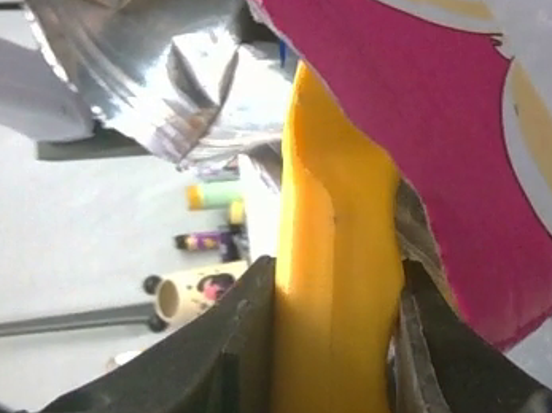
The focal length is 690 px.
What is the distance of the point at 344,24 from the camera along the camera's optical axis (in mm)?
120

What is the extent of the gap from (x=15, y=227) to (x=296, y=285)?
2.899m

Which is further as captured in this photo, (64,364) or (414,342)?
(64,364)

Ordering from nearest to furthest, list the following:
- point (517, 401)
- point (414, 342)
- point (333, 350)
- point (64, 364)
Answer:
1. point (517, 401)
2. point (414, 342)
3. point (333, 350)
4. point (64, 364)

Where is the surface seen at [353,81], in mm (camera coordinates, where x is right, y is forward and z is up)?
(14, 121, 22)

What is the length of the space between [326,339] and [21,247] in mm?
2874

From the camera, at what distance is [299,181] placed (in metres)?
0.126

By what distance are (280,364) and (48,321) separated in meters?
2.763

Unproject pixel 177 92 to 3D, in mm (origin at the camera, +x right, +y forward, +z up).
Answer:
(-31, 229, 37)

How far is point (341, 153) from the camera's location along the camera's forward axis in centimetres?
12.7

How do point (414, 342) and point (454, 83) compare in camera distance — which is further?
point (454, 83)

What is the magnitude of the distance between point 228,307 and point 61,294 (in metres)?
2.780

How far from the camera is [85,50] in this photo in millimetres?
244

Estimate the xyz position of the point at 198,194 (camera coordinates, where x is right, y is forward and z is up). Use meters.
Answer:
(-0.292, 2.746, 0.048)

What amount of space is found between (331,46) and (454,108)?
0.083 feet

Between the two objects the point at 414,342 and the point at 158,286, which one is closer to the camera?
the point at 414,342

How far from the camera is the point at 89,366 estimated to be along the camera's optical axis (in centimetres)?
268.1

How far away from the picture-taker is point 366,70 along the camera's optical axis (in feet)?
0.398

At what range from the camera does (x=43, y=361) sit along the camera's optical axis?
2.691 m

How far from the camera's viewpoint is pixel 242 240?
272.7 centimetres

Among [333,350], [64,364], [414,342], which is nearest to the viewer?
[414,342]

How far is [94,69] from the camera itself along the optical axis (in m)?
0.243

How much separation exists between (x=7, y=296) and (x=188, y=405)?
288.1 cm
